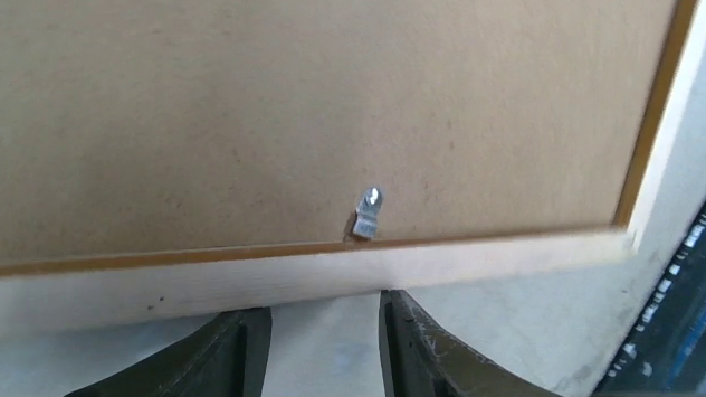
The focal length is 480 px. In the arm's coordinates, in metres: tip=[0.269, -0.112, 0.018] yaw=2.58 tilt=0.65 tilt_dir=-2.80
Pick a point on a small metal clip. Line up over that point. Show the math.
Small metal clip: at (371, 204)
Going straight down, the gripper lands at: (318, 294)
Offset right in the image: about 0.019 m
Offset up in the image: about 0.028 m
Image right, in the arm's axes = (cos(yaw), sin(yaw)) = (cos(2.58), sin(2.58)) = (-0.846, 0.533)
Image up, in the arm's axes = (-sin(yaw), cos(yaw)) = (-0.533, -0.846)
Move = offset right * image right + offset up * image up = 0.019 * (-0.846, 0.533) + 0.028 * (-0.533, -0.846) = (-0.031, -0.014) m
New position = tip + move = (0.269, -0.112) + (-0.031, -0.014) = (0.238, -0.126) m
Distance to move = sqrt((-0.031)^2 + (-0.014)^2) = 0.034 m
Lined up to begin with (within 0.02 m)? 0.034 >= 0.02, so no
